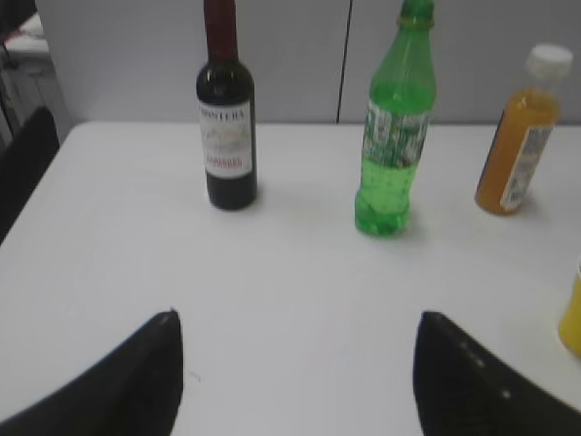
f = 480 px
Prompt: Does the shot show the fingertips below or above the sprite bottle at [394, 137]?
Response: below

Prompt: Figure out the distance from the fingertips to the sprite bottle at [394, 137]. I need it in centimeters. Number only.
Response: 36.0

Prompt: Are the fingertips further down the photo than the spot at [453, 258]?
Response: yes

